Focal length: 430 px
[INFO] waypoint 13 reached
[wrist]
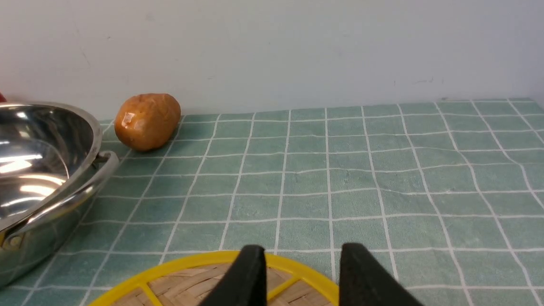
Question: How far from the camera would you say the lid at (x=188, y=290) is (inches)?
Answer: 12.4

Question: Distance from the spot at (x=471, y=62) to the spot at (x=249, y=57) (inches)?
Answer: 11.0

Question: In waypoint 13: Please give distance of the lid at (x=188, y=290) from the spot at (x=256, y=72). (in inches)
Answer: 12.8

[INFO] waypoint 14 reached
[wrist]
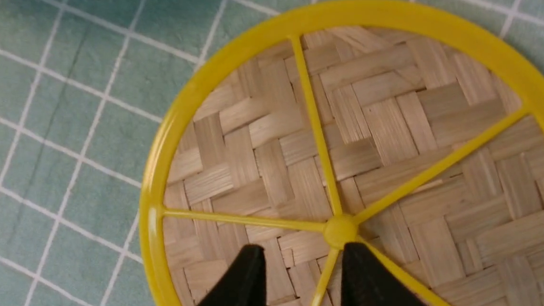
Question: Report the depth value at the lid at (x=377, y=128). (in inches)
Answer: 7.9

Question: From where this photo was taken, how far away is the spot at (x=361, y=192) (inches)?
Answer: 7.8

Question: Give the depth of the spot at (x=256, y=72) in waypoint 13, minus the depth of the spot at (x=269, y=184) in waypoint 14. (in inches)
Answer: 13.9

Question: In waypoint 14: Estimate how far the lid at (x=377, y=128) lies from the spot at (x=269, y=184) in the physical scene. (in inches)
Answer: 2.3

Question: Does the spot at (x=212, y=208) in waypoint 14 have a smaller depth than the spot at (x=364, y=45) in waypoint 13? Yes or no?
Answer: yes

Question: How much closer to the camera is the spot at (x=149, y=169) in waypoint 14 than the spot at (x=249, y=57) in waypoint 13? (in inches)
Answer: 12.7

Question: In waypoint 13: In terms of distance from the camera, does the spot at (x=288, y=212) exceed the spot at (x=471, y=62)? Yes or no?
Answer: no

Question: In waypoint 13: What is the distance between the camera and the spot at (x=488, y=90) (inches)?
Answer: 21.8

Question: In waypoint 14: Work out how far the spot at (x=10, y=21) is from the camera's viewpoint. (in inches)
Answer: 10.6

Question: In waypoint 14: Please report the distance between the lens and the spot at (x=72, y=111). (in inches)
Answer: 10.0

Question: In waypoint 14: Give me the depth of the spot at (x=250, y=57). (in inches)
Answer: 8.8

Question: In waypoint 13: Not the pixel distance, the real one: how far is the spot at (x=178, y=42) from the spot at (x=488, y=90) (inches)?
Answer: 15.8

